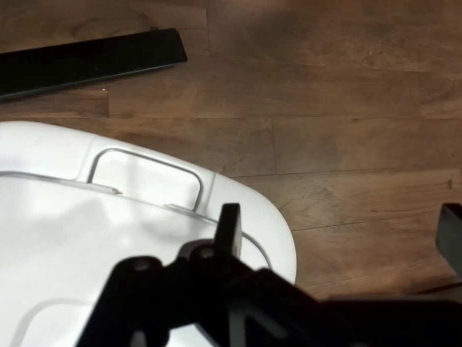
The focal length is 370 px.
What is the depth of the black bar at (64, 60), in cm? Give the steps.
Real size ≈ 8.3 cm
Edges: (62, 44), (69, 86)
Size in pixels = sqrt((69 - 62)^2 + (86 - 44)^2) = 43 px
Depth = focal length * real size / size in pixels = 370 * 8.3 / 43 = 71.4 cm
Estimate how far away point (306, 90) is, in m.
1.014
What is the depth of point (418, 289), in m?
1.100
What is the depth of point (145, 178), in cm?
29.8
